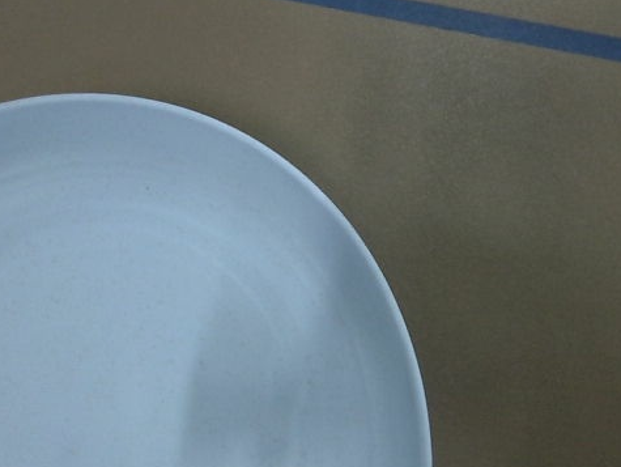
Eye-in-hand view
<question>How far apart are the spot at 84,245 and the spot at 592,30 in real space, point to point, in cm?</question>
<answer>The distance is about 20.5cm.</answer>
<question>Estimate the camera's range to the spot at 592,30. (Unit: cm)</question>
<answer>Looks like 22.4cm.</answer>
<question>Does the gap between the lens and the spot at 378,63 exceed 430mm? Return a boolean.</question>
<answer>false</answer>
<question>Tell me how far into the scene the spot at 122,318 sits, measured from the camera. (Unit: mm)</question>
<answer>About 211mm.</answer>
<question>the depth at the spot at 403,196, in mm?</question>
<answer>Close to 216mm.</answer>
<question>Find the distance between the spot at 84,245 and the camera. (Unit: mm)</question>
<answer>It's 217mm away.</answer>
